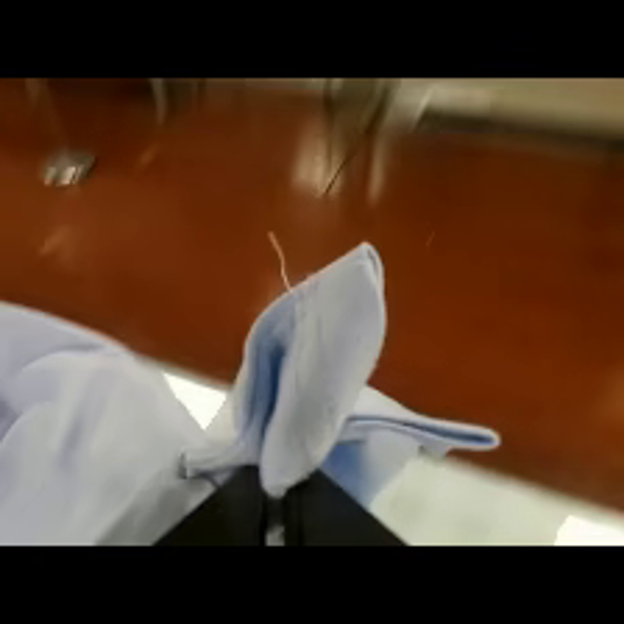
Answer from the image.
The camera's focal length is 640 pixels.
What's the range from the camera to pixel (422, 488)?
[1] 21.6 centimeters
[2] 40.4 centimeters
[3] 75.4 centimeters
3
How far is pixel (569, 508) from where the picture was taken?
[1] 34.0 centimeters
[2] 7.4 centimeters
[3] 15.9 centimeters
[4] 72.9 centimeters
4
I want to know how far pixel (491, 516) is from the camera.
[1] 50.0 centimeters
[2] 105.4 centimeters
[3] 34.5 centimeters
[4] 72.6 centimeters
4
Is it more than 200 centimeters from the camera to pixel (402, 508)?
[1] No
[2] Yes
1
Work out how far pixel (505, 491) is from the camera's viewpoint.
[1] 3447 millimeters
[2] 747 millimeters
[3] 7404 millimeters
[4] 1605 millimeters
2
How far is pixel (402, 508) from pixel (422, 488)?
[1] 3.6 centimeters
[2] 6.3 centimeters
1
